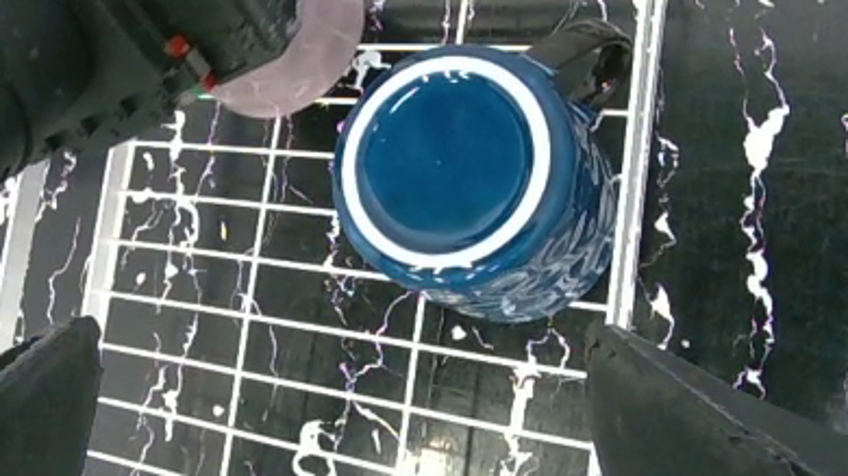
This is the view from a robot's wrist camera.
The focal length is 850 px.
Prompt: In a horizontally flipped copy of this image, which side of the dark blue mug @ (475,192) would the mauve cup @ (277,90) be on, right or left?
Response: right

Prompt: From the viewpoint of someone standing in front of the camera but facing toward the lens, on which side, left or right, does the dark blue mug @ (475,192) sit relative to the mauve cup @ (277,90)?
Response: left

